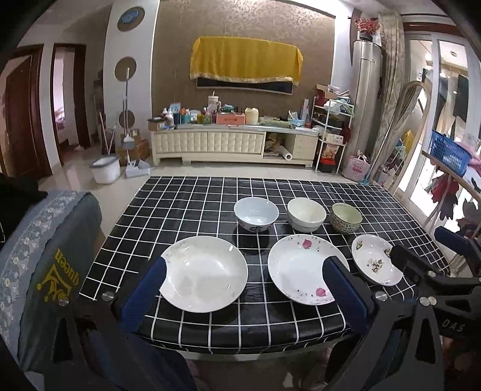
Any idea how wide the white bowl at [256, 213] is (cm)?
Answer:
Something like 10.8 centimeters.
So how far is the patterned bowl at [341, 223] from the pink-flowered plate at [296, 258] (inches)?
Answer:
About 6.6 inches.
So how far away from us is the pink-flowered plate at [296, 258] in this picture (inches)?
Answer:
It's about 15.4 inches away.
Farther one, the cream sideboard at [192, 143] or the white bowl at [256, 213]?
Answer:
The cream sideboard.
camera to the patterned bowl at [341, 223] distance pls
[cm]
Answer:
44.3 centimeters.
